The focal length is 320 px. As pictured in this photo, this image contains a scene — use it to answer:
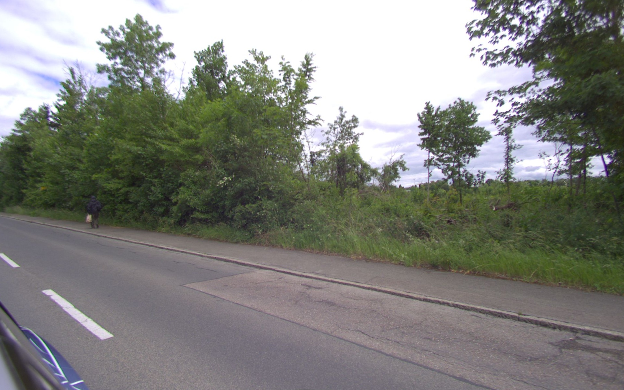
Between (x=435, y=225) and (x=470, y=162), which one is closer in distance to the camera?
(x=435, y=225)

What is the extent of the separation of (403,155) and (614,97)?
101ft

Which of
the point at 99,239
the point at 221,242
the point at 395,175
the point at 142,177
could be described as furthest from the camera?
the point at 395,175

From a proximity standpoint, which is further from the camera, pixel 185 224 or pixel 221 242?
pixel 185 224

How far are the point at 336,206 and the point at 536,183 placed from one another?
7.12 meters

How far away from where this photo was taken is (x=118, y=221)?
1833 cm

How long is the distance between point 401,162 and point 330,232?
2855 centimetres

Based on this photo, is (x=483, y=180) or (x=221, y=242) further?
(x=483, y=180)

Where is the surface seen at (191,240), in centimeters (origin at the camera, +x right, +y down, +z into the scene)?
(-428, 169, 1202)

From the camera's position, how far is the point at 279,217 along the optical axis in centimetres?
1103

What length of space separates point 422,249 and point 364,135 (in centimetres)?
3110

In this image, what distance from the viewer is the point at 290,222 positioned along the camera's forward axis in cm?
1096

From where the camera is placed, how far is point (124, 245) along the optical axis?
1202 cm

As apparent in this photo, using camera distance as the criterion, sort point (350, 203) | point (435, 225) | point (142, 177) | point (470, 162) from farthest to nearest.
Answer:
point (470, 162) → point (142, 177) → point (350, 203) → point (435, 225)

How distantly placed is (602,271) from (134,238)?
1455 cm

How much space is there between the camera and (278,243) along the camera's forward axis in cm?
990

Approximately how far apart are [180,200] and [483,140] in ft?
68.9

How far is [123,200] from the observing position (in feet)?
57.3

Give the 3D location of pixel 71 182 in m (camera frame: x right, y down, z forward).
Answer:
(-18.06, -0.85, 24.90)

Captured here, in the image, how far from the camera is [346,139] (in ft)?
127

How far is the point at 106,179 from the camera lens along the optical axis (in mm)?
20489

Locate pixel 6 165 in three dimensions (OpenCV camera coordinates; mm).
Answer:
(-44499, -4067, 48063)

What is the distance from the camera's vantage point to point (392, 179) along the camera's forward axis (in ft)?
112
